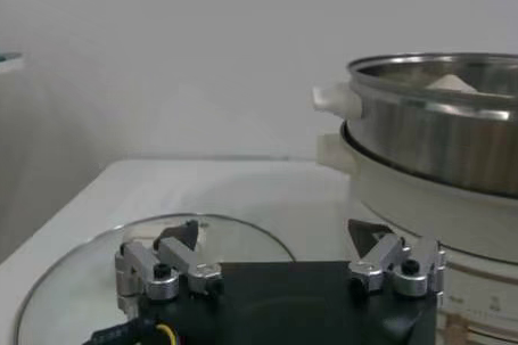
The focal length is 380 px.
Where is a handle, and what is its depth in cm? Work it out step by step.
Position in the image: (336, 99)
Edges: (313, 101), (361, 101)
Apparent span = 361 - 313 = 48 px
True span ≈ 4.6 cm
Depth = focal length · true span / apparent span = 380 · 4.6 / 48 = 36.4 cm
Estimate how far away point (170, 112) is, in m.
0.718
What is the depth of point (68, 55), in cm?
69.0
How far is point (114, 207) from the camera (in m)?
0.565
